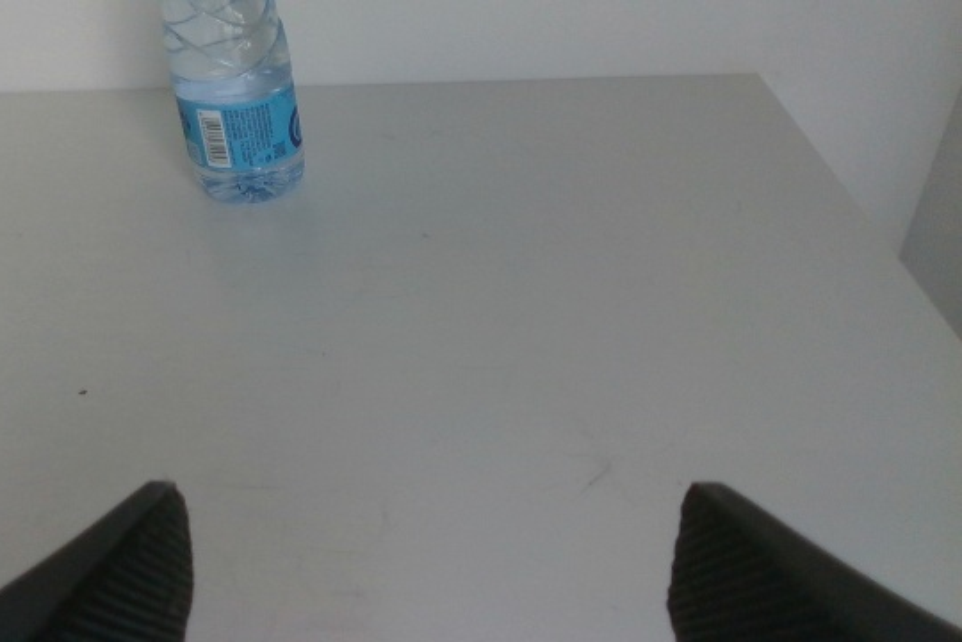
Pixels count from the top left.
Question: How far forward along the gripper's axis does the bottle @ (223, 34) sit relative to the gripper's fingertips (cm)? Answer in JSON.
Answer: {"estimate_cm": 33.6}

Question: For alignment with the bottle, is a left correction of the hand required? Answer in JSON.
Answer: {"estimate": true}

